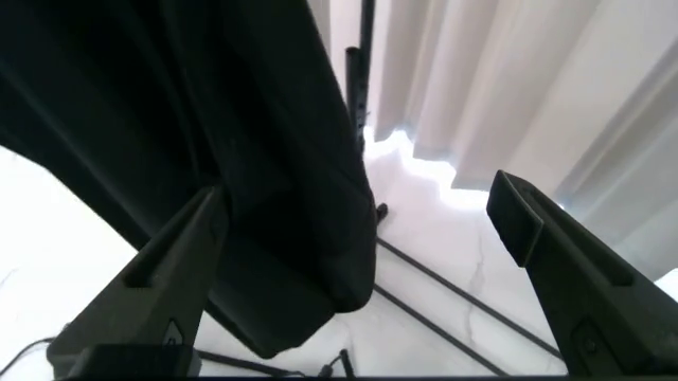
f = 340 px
Are the camera and the point at [497, 94] separated by more than 71 centimetres? Yes or no?
=> yes
Depth of the point at [356, 359] from the viewer?
=> about 96.9 centimetres
I'd like the distance from the camera to the point at [71, 216].
=> about 120.5 centimetres
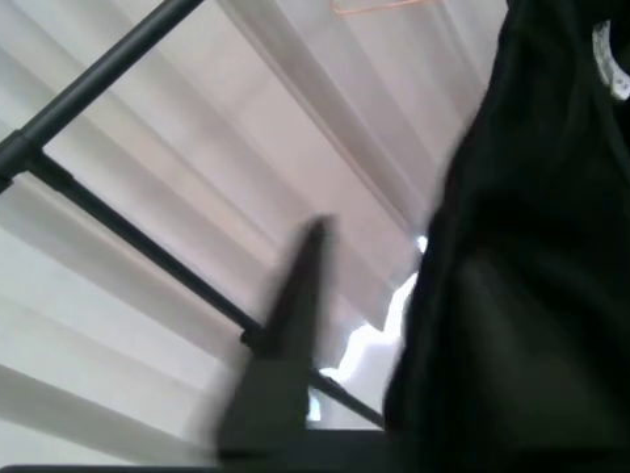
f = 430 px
Are the camera and the point at [408, 45] separated by more than 60 centimetres? Yes or no?
=> yes
Depth of the point at [382, 66] from the viewer?
=> about 108.7 centimetres
I'd like the distance from the camera to the point at [169, 296].
=> about 105.0 centimetres
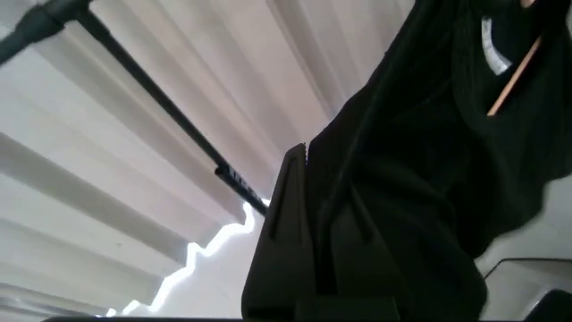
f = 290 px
Are the camera and the point at [32, 63] separated by more than 100 centimetres? Yes or no?
=> no
Depth of the point at [63, 127] from the viewer?
=> about 83.0 centimetres
I'd like the distance from the camera to the point at [131, 266].
=> about 120.9 centimetres
